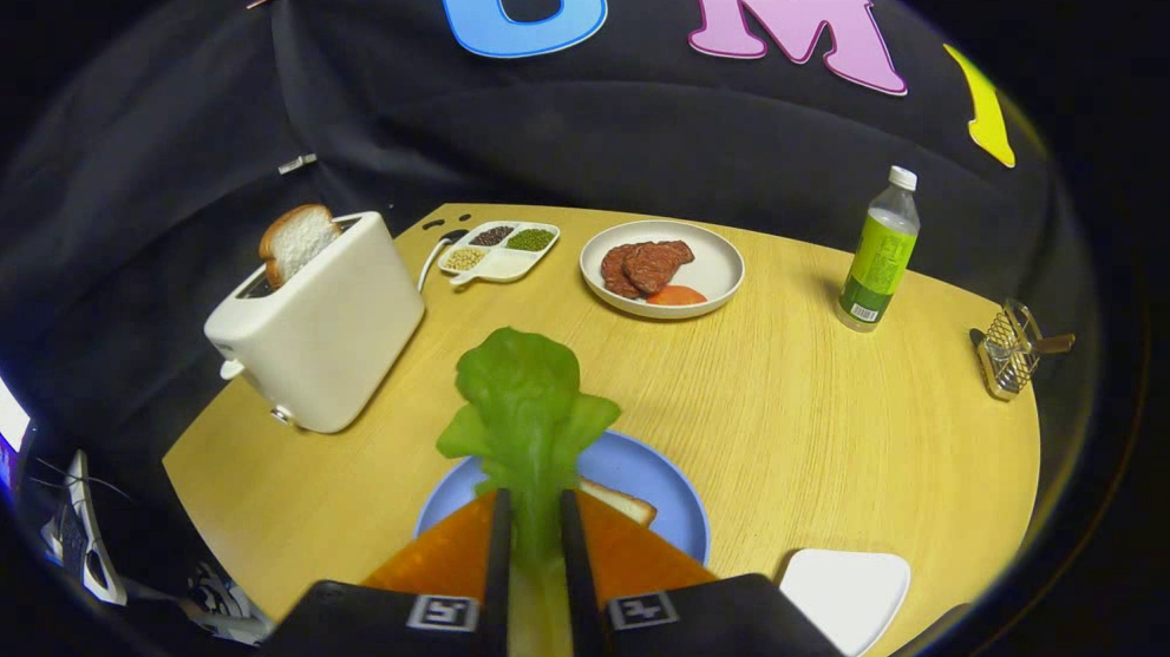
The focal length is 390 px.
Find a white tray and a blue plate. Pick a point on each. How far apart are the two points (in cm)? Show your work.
White tray: at (503, 264), depth ≈ 51.6 cm
Blue plate: at (623, 462), depth ≈ 27.2 cm
Offset across the image ≈ 25.4 cm
Depth offset = 51.6 − 27.2 = 24.4 cm
Distance = √(offset across the image² + depth offset²) = √(25.4² + 24.4²) = 35.2 cm
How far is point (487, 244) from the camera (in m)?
0.566
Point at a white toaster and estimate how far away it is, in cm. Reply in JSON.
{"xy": [314, 335], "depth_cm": 30.1}
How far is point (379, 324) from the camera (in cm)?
38.3
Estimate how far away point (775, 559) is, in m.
0.197
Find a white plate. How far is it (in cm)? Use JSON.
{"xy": [712, 274], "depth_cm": 45.2}
